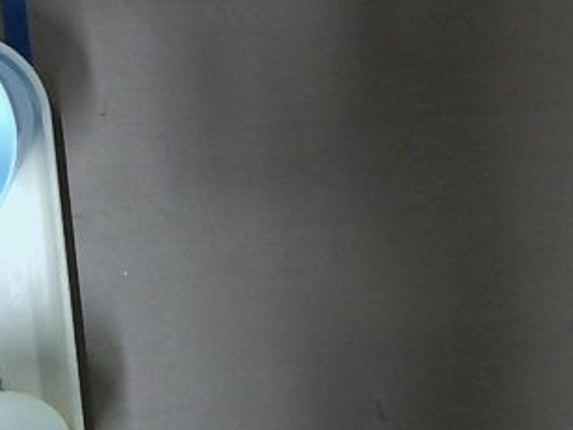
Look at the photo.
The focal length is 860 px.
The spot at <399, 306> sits 0.374 metres from the camera.
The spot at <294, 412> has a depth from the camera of 0.379 metres.
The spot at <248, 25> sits 0.346 metres from the camera.
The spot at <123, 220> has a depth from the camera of 0.356 metres.
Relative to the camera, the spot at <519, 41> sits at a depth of 0.358 metres.
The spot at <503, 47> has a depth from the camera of 0.358 metres.
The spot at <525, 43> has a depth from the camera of 0.358 metres.
